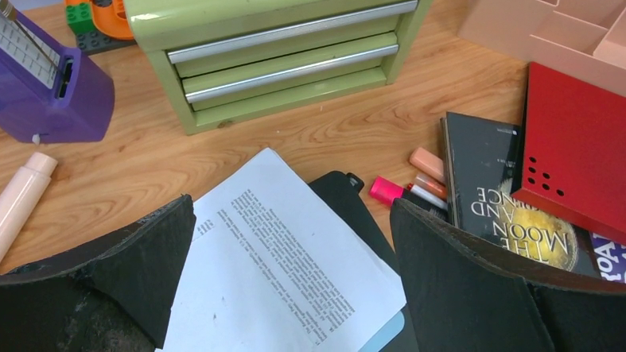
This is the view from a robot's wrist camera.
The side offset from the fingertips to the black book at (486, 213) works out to 198 millimetres right.
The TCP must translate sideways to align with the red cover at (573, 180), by 295 millimetres right.
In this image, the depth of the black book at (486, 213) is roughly 352 millimetres.
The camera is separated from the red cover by 360 millimetres.
